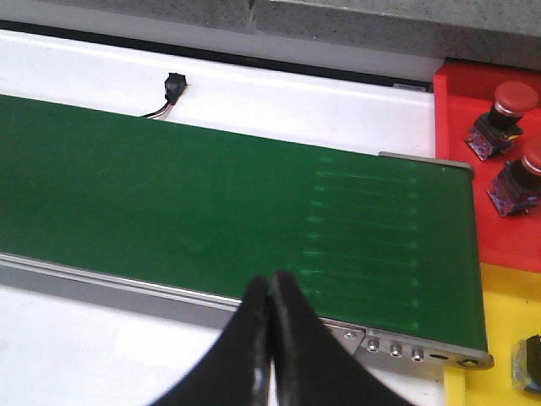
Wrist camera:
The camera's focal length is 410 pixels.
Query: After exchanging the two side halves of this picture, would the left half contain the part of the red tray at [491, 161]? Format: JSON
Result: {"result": "yes"}
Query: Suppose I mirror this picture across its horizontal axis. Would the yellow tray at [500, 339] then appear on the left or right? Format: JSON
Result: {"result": "right"}
